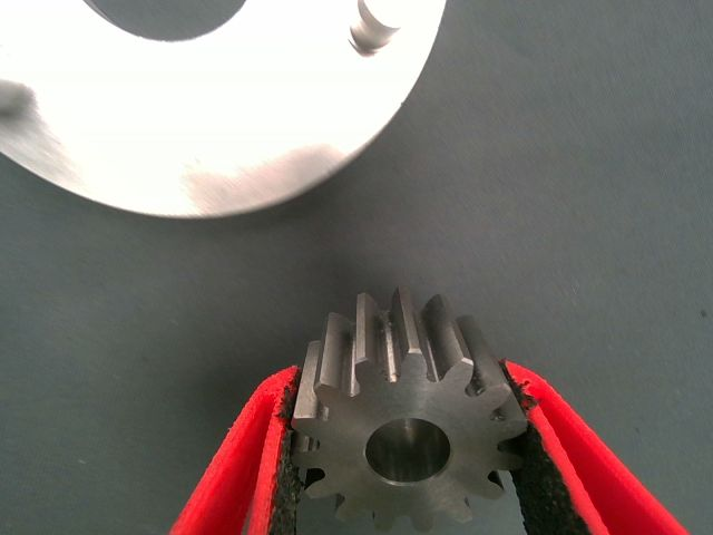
[request] Looking at this photo, what's the depth of the spot at pixel [5, 338]? (in inches) Use a full sentence.
[reply] From the look of it, the spot at pixel [5, 338] is 5.0 inches from the camera.
[request] Does the camera see the pin @ [372, 23] from a shorter distance than the disc @ [222, 112]?
[reply] Yes
[request] Which one is farther, camera-wise: the spot at pixel [68, 479] or the spot at pixel [530, 143]? Use a full sentence.
[reply] In this photo, of the spot at pixel [68, 479] and the spot at pixel [530, 143], the more distant one is the spot at pixel [68, 479].
[request] Check whether the distance from the camera to the spot at pixel [614, 484] is below 5.5 inches.
[reply] Yes
[request] Tell me how far into the scene the spot at pixel [535, 247] sits, measured from the camera. (in inches) Use a full sentence.
[reply] The depth at the spot at pixel [535, 247] is 5.3 inches.
[request] What's the range from the camera to the spot at pixel [195, 313]? (in inches) Use a full sentence.
[reply] The depth of the spot at pixel [195, 313] is 5.2 inches.
